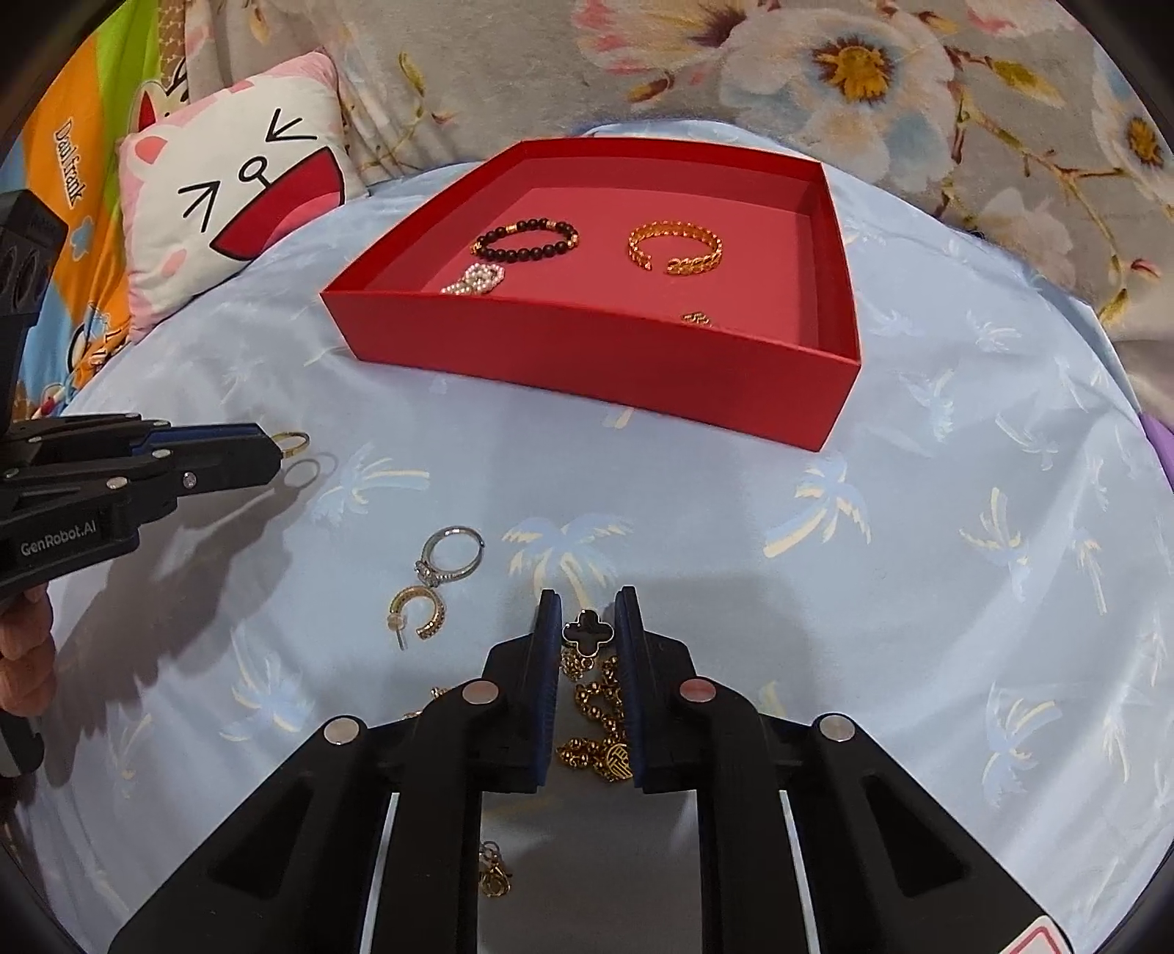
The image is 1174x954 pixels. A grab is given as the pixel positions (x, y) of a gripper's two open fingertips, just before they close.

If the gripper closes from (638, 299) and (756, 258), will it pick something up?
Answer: No

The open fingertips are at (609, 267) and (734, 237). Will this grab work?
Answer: Yes

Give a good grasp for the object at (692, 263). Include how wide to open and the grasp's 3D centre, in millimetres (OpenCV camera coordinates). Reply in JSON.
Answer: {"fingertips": [[611, 247], [737, 253]], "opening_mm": 78, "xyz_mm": [52, -149, 245]}

